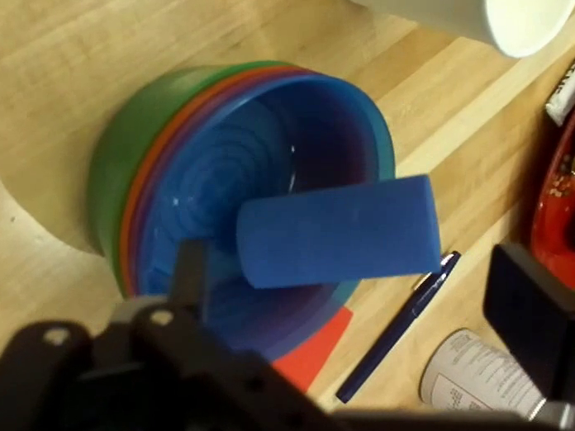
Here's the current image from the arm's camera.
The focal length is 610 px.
Of pixel (389, 376) and the blue bowl seen at (217, 171), the one farther from the camera is pixel (389, 376).
In camera coordinates, pixel (217, 1) has a depth of 9.8 in.
In this image, the depth of pixel (124, 15) is roughly 8.8 in.
In this image, the depth of the blue block seen at (337, 232) is roughly 8.9 in.
